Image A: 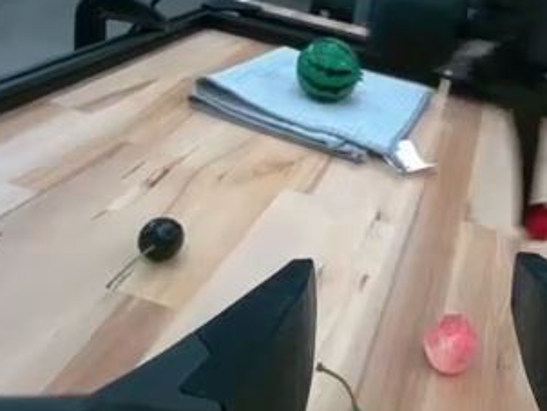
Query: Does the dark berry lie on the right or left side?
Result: Left.
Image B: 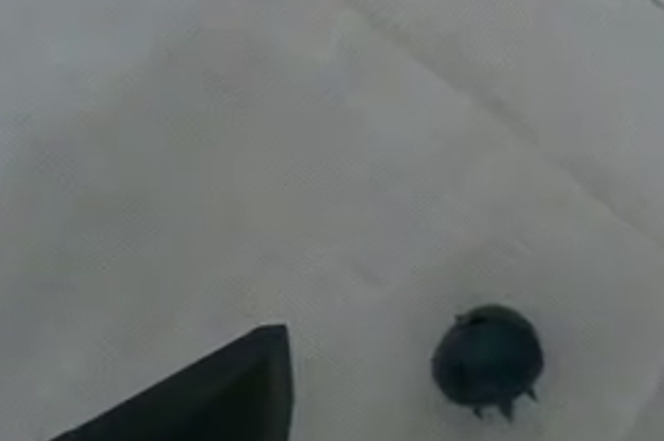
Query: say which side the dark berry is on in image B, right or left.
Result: Right.
